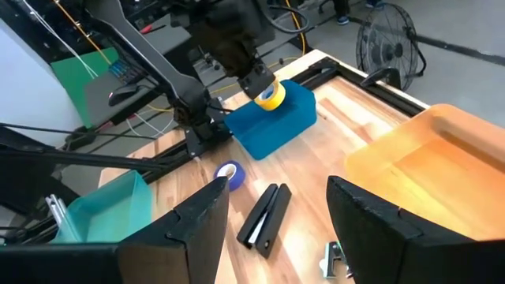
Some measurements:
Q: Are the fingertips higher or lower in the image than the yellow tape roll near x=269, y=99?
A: Lower
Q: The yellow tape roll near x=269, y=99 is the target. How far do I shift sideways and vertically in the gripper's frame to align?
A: Right: 0.012 m and down: 0.039 m
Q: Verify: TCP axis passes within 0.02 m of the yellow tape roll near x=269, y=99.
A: No
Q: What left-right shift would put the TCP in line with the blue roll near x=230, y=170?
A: Left: 0.067 m
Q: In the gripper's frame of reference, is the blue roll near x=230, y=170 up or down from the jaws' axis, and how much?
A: Down: 0.188 m
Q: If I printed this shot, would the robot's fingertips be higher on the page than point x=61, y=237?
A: Yes
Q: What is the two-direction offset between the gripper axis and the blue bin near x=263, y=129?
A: Right: 0.002 m and down: 0.102 m
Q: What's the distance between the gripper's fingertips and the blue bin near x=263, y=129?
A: ~0.409 m
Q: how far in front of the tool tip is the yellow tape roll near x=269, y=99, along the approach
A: ~0.385 m
